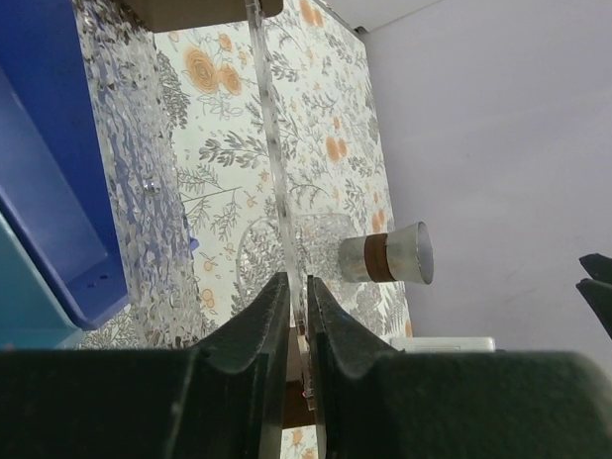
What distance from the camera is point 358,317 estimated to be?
576mm

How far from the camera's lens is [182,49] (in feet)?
1.093

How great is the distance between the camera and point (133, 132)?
14.8 cm

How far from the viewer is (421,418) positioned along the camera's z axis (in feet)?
0.100

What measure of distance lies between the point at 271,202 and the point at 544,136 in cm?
56.8

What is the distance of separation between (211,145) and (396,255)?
0.266 metres

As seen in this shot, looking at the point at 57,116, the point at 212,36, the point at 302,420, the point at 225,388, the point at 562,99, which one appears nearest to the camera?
the point at 225,388

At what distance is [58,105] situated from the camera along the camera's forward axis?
204mm

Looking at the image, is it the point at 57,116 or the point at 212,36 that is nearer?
the point at 57,116

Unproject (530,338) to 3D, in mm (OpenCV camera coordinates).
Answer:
(442, 215, 758)

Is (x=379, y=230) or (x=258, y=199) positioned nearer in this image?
(x=258, y=199)

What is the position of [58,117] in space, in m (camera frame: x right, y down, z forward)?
(-0.133, -0.061, 0.207)

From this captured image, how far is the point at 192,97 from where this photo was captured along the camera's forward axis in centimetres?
33.6

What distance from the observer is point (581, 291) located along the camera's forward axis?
34.8 cm

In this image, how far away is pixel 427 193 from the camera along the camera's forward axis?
809mm

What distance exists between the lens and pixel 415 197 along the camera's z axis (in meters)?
0.820

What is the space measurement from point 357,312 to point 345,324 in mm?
497

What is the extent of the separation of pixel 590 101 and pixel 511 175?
0.170 metres

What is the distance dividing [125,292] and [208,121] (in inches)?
7.94

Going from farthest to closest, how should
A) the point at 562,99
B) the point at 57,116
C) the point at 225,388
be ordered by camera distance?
1. the point at 562,99
2. the point at 57,116
3. the point at 225,388

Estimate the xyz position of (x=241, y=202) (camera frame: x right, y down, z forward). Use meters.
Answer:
(-0.062, -0.026, 0.374)

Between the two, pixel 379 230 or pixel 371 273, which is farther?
pixel 379 230

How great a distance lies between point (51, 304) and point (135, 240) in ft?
0.153
